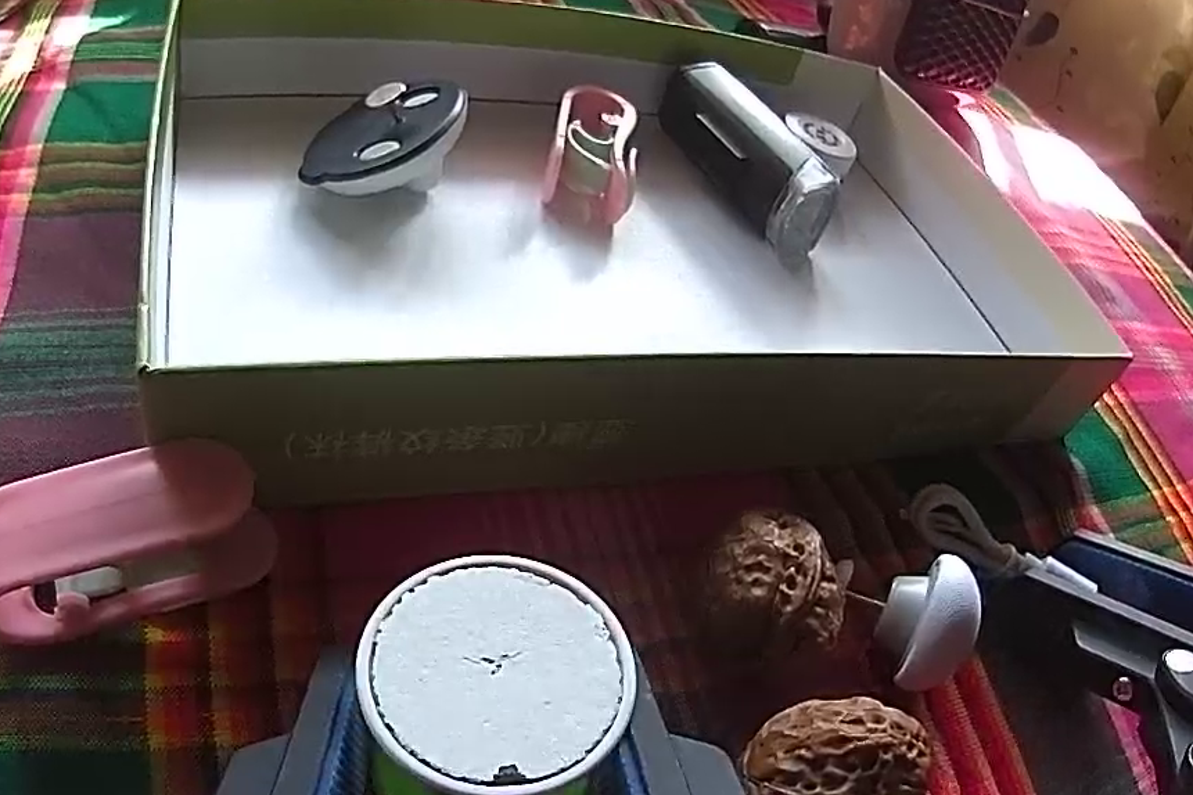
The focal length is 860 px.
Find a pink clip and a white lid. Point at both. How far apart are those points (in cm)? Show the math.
Pink clip: pixel (117, 549), depth ~ 11.2 cm
White lid: pixel (498, 694), depth ~ 9.9 cm
Gap in the image plane ~ 5.5 cm
Depth gap = 11.2 - 9.9 = 1.3 cm
Straight-line distance = sqrt(gap in the image plane**2 + depth gap**2) = sqrt(5.5**2 + 1.3**2) = 5.7 cm
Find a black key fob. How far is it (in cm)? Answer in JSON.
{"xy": [387, 140], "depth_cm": 19.2}
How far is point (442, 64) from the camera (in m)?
0.234
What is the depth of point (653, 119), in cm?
26.0
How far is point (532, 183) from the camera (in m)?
0.222
